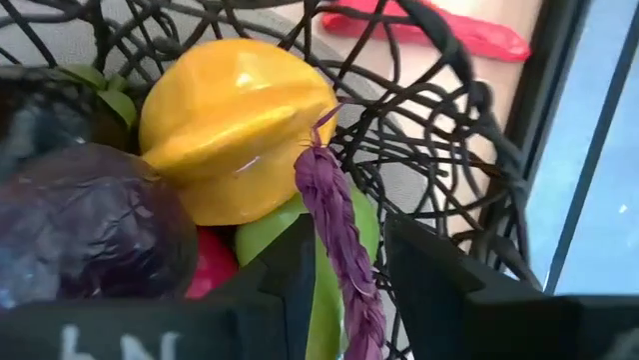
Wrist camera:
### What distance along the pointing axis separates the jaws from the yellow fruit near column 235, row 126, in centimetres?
1.3 centimetres

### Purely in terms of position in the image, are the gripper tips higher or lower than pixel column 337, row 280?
higher

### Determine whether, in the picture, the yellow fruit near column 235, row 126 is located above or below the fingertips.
above

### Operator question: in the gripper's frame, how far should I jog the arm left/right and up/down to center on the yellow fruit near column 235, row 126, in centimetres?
left by 3.9 centimetres and up by 3.4 centimetres

